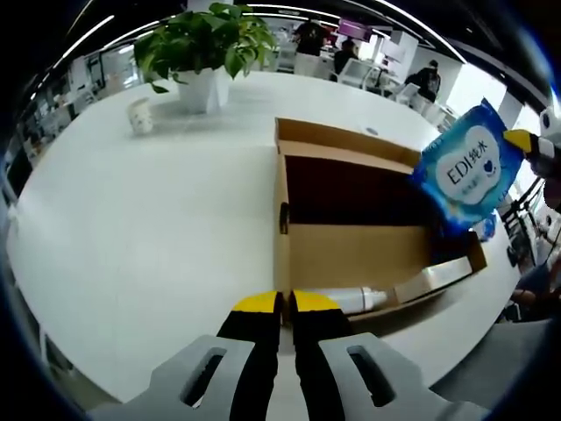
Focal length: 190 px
- distance camera to pixel (397, 96): 2.268 metres
- camera-nearest of pixel (327, 133) and pixel (268, 199): Pixel (268, 199)
- viewer distance to pixel (201, 299): 0.172 metres
- pixel (388, 114) camera depth: 0.647 metres
- direct distance pixel (268, 199)–pixel (397, 96): 3.327 metres
- front-most of pixel (214, 327), pixel (240, 367): Pixel (240, 367)
